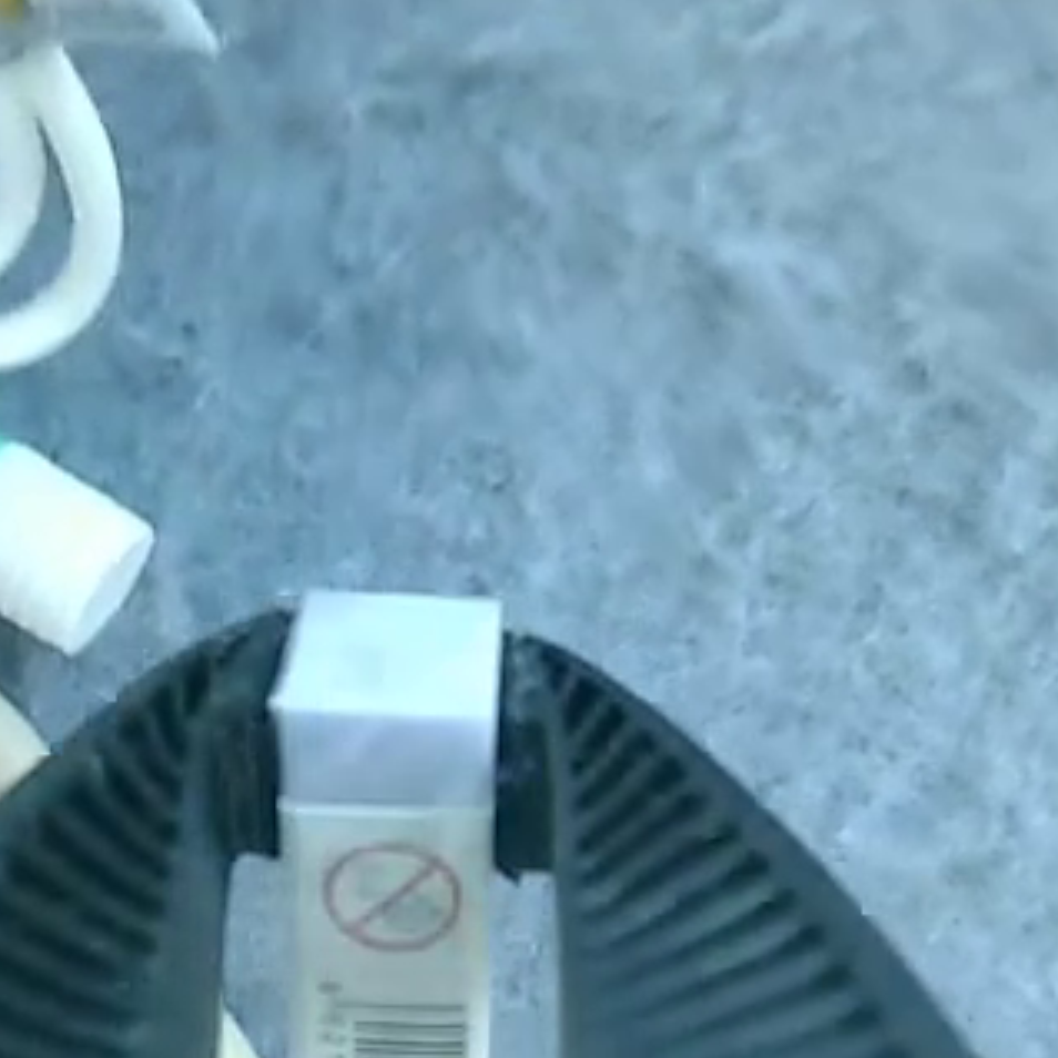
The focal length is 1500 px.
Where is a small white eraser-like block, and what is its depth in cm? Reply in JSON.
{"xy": [384, 899], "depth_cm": 12.1}
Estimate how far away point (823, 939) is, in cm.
9.1
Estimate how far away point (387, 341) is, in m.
0.215
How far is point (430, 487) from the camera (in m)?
0.211
